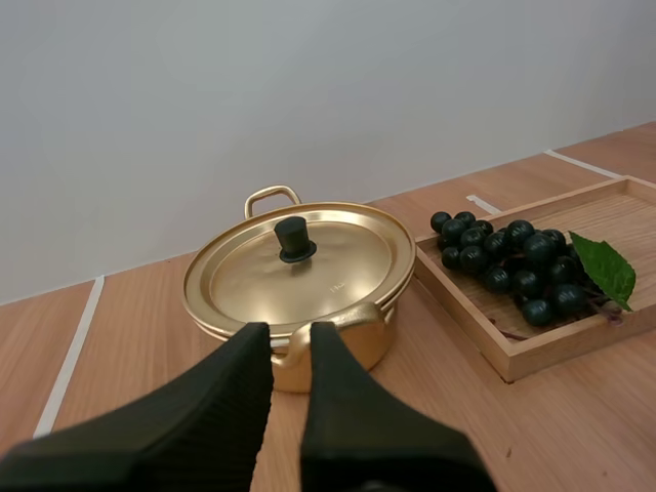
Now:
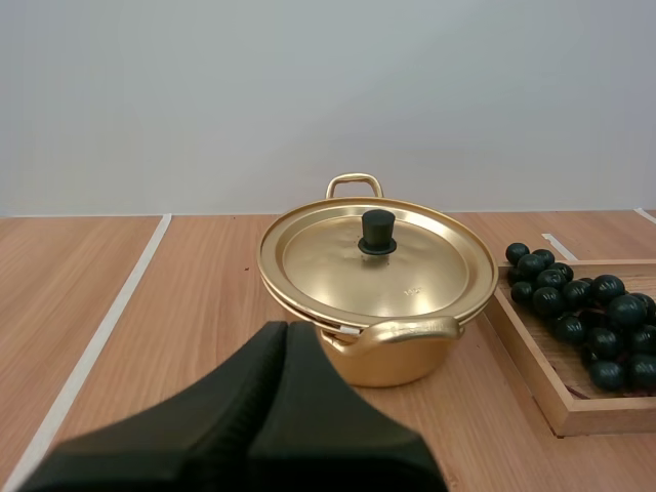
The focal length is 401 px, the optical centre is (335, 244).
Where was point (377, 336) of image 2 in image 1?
[302, 340]
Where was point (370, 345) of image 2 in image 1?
[299, 351]
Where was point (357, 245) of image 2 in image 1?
[279, 257]
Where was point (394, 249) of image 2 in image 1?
[314, 251]
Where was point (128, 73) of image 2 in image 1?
[13, 146]
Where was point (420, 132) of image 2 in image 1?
[326, 132]
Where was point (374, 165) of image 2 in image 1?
[290, 174]
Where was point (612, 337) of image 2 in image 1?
[532, 277]
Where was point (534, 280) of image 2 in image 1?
[459, 243]
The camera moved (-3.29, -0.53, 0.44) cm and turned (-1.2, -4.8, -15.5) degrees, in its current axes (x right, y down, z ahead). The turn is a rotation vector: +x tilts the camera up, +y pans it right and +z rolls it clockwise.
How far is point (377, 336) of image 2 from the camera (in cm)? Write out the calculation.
In image 1: (302, 340)
Lens distortion: small
With the camera's turn undone = (302, 340) rotated by (1.2, 4.8, 15.5) degrees = (312, 323)
Disparity in x = 312 - 377 = -65 px
Pixels from centre = 312 - 335 = -23 px
Depth = (focal length * move right - pixels from centre * move ahead) / disparity = (401 * (-3.29) - (-23) * 0.44) / (-65) = (-1319.29 - (-10.12)) / (-65) = -1309.17 / (-65) = 20.1 cm
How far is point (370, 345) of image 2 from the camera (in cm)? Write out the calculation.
In image 1: (299, 351)
Lens distortion: small
With the camera's turn undone = (299, 351) rotated by (1.2, 4.8, 15.5) degrees = (307, 333)
Disparity in x = 307 - 370 = -63 px
Pixels from centre = 307 - 335 = -28 px
Depth = (focal length * move right - pixels from centre * move ahead) / disparity = (401 * (-3.29) - (-28) * 0.44) / (-63) = (-1319.29 - (-12.32)) / (-63) = -1306.97 / (-63) = 20.7 cm
